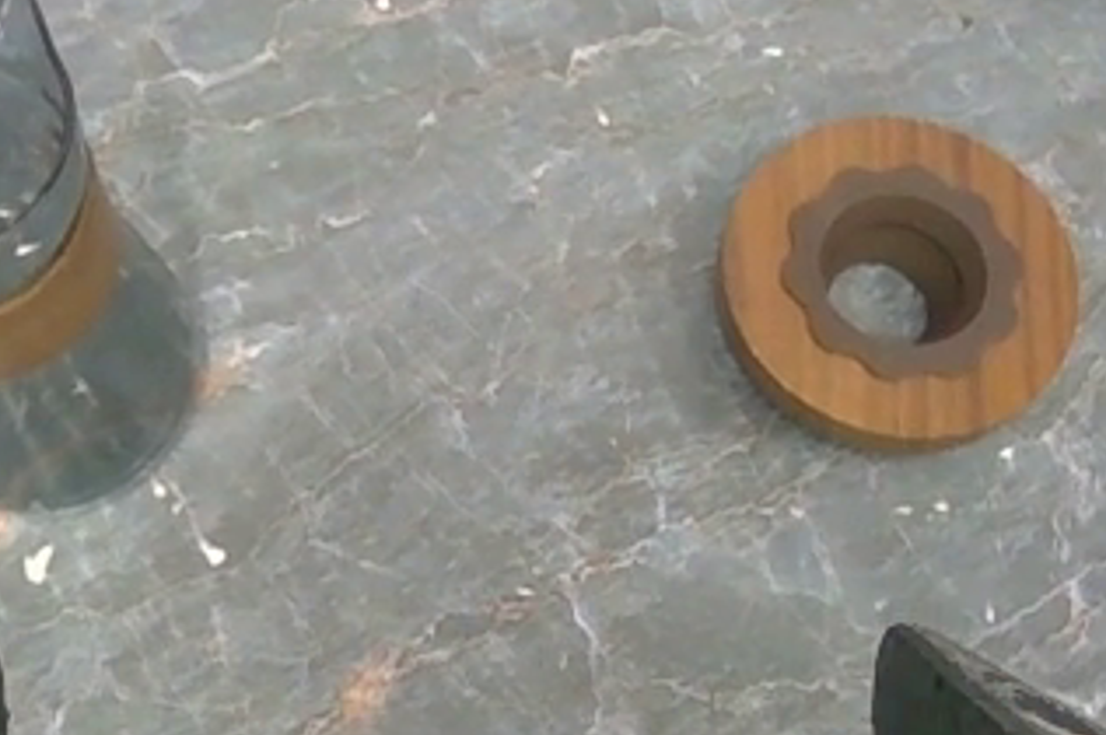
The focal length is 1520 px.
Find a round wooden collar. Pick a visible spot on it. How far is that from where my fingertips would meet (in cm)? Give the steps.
Where the fingertips would meet: pixel (431, 671), depth ≈ 14.9 cm
Round wooden collar: pixel (876, 194), depth ≈ 42.5 cm
Forward = object depth - fingertip depth = 42.5 - 14.9 = 27.6 cm
Right of the fingertips ≈ 12.1 cm
Down from the fingertips ≈ -9.9 cm
Straight-line distance = √(forward² + right² + down²) = √(27.6² + 12.1² + (-9.9)²) = 31.7 cm
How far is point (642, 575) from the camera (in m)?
0.415
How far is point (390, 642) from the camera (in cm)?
40.8
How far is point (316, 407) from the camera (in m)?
0.430
